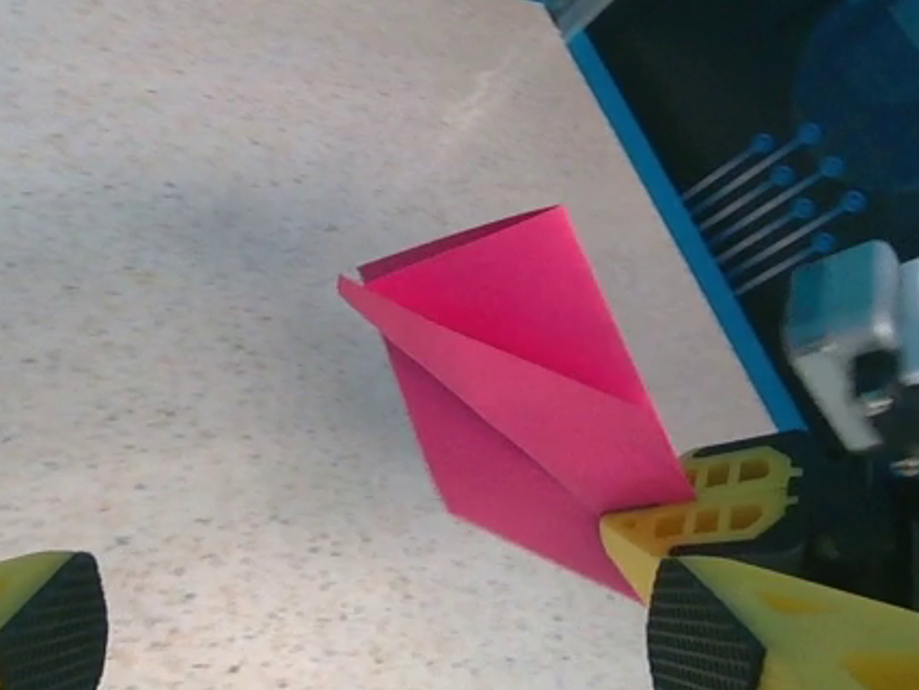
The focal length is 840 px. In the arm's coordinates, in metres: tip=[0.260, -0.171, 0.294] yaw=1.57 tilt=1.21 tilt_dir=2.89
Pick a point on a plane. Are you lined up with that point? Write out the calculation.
Plane: at (505, 376)
Where the gripper would land if it went straight down: below the image
Error right in the image ≈ 0.105 m
Error up in the image ≈ 0.110 m
Image right, in the arm's axes = (cos(yaw), sin(yaw)) = (cos(1.57), sin(1.57)) = (0.001, 1.000)
Image up, in the arm's axes = (-sin(yaw), cos(yaw)) = (-1.000, 0.001)
Move = error right × image right + error up × image up = 0.105 × (0.001, 1.000) + 0.110 × (-1.000, 0.001) = (-0.110, 0.105) m
Goal = tip + move = (0.260, -0.171) + (-0.110, 0.105) = (0.150, -0.066) m
Distance to move = √((-0.110)² + 0.105²) = 0.152 m
Lined up (within 0.02 m)? 0.152 ≥ 0.02, so no
